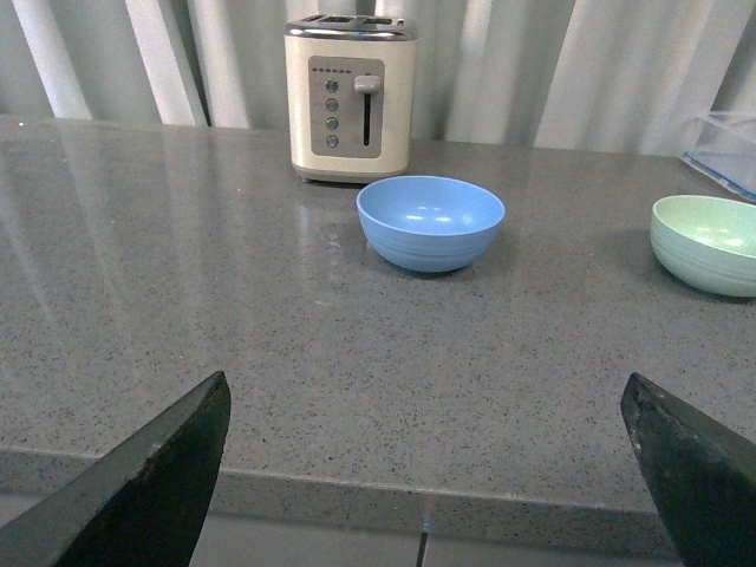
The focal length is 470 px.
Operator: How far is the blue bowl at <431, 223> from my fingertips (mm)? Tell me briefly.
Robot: Close to 405 mm.
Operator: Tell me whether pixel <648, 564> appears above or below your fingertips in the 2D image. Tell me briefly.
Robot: In the 2D image, pixel <648, 564> is below the fingertips.
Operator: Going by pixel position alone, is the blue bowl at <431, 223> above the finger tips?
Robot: Yes.
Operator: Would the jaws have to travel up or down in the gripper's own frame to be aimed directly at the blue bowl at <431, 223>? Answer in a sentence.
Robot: It's down.
